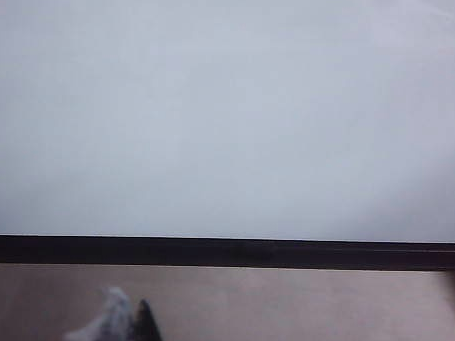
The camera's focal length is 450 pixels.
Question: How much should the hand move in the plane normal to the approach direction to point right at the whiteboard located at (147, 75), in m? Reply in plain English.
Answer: Shift 0.019 m left and 0.074 m down.

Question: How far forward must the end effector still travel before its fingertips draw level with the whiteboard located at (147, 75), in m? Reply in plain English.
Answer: 0.327 m in the pointing direction.

